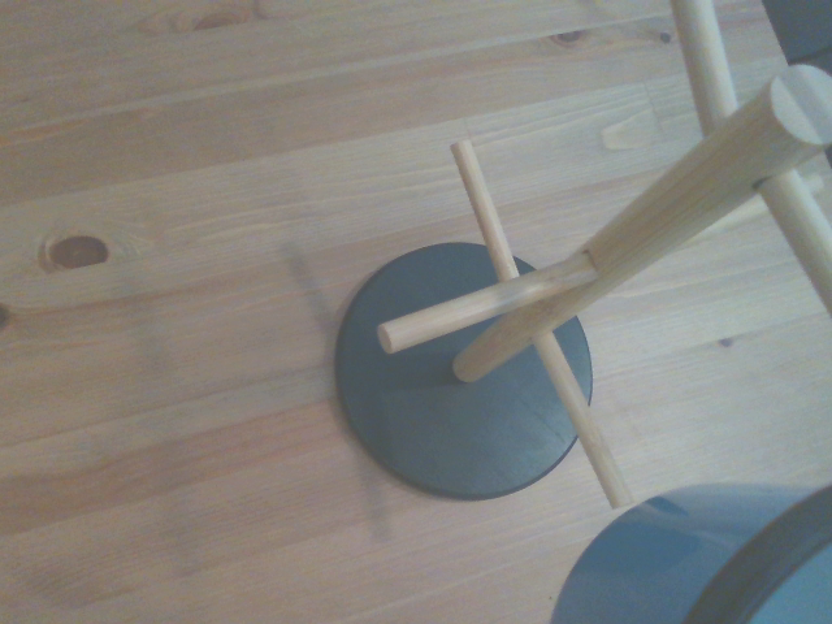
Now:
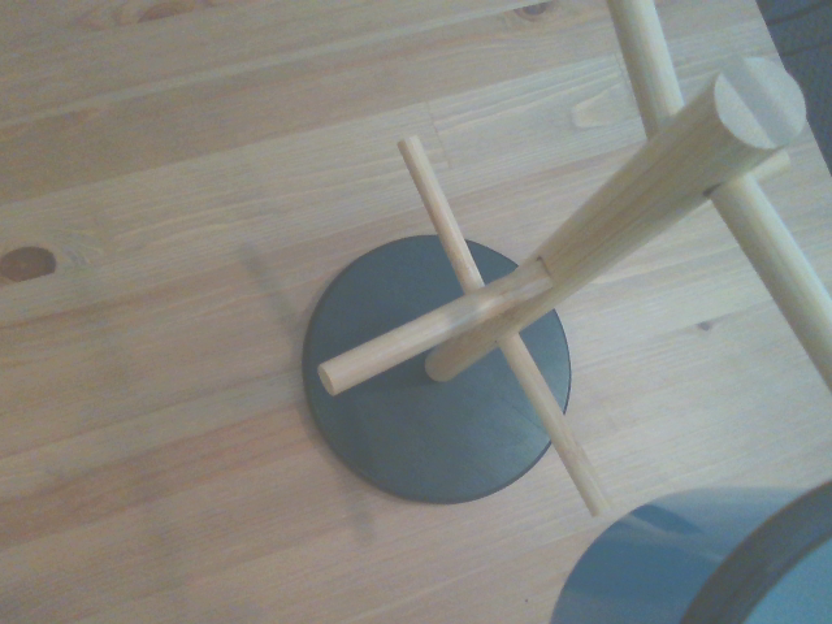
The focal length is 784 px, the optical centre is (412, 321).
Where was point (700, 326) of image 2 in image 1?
[721, 343]
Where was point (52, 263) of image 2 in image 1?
[104, 252]
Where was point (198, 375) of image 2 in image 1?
[238, 366]
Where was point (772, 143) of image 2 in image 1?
[820, 140]
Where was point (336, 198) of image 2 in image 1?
[375, 204]
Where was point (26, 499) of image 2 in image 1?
[70, 477]
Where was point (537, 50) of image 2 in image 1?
[571, 73]
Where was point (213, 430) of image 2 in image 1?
[251, 420]
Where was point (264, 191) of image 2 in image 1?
[308, 195]
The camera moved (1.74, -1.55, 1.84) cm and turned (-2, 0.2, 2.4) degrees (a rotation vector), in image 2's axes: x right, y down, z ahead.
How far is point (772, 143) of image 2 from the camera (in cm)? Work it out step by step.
Same point in image 1: (820, 140)
Lens distortion: small
Without the rotation = (820, 140) rotated by (2, -0.2, -2.4) degrees = (812, 94)
Parallax in y = 94 - 143 = -49 px
Pixels from centre = 94 - 321 = -227 px
Depth = (focal length * move down - pixels from centre * move ahead) / parallax = (784 * (-1.55) - (-227) * 1.84) / (-49) = (-1215.2 - (-417.68)) / (-49) = -797.52 / (-49) = 16.3 cm
